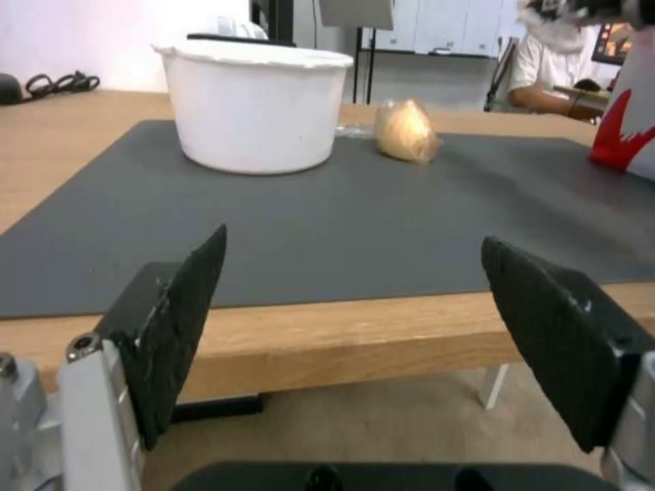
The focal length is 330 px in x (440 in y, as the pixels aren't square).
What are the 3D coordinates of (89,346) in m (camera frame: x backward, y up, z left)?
(-0.076, -0.017, 0.055)

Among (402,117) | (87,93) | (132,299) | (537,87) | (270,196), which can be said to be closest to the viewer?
(132,299)

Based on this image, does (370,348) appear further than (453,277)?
No

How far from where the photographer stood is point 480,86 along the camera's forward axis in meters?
3.238

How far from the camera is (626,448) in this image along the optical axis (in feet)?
0.240

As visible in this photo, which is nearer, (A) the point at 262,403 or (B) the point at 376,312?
(B) the point at 376,312

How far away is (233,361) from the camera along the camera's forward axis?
0.188 meters

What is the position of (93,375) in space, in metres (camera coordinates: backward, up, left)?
(-0.070, -0.020, 0.050)

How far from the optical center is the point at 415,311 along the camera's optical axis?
0.230 meters

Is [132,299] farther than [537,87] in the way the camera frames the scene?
No

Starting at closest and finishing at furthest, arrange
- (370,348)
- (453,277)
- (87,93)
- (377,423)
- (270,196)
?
(370,348) < (453,277) < (270,196) < (87,93) < (377,423)

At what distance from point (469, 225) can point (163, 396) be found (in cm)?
31.1

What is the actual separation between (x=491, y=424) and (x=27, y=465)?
1301 millimetres

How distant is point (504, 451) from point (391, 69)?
2597 millimetres

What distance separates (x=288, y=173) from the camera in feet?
1.292

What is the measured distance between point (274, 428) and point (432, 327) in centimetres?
94.7

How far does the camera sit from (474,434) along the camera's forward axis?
1095 mm

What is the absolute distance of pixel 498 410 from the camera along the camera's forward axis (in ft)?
3.855

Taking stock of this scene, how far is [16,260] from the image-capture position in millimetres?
228

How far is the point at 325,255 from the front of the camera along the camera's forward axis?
0.269 meters

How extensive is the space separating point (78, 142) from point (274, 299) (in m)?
0.377

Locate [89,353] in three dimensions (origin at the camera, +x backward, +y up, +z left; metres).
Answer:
(-0.075, -0.018, 0.054)

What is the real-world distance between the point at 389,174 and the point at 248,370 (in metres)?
0.291
